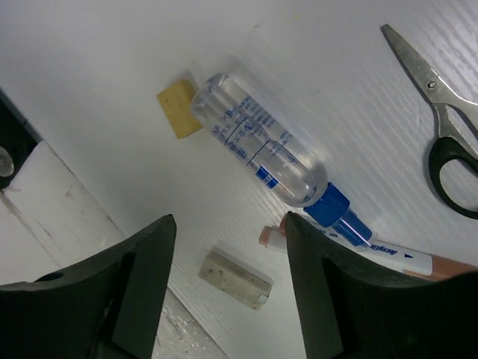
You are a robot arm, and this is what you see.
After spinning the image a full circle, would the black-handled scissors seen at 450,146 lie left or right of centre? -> right
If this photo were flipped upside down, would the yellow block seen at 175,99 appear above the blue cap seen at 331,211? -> no
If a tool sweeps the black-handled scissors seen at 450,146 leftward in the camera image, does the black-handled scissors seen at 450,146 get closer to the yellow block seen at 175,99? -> yes
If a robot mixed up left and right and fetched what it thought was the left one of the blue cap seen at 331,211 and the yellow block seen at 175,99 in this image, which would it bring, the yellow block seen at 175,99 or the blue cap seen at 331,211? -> the blue cap
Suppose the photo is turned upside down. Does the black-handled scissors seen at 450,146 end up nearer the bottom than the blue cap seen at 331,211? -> yes
